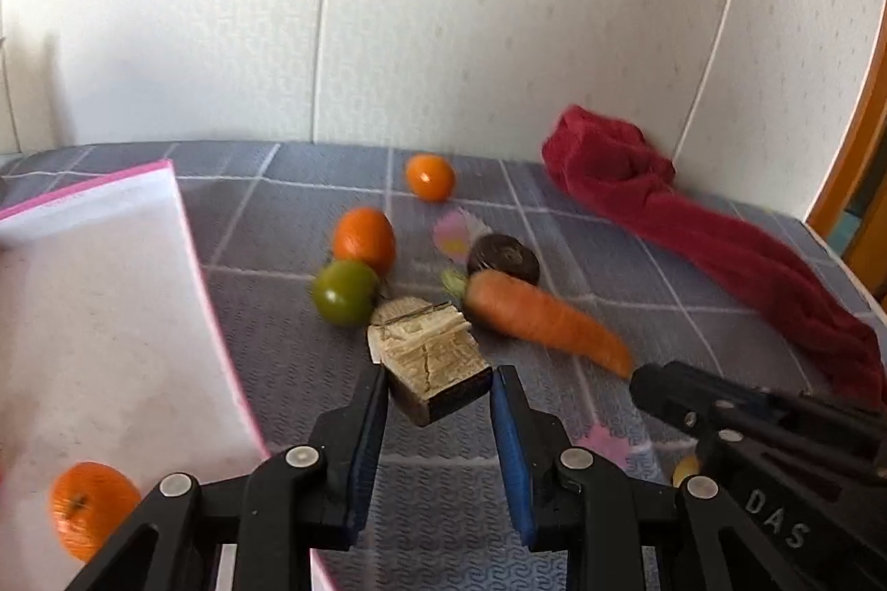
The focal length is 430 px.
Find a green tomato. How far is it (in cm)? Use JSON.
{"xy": [345, 291], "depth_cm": 19.5}
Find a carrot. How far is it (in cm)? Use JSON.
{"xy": [544, 319], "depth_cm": 21.1}
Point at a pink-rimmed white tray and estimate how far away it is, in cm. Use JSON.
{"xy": [95, 308], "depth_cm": 18.0}
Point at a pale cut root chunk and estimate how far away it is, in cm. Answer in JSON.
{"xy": [430, 360], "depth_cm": 11.6}
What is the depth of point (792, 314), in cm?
25.2
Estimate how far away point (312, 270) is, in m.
0.240
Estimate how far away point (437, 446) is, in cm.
16.8
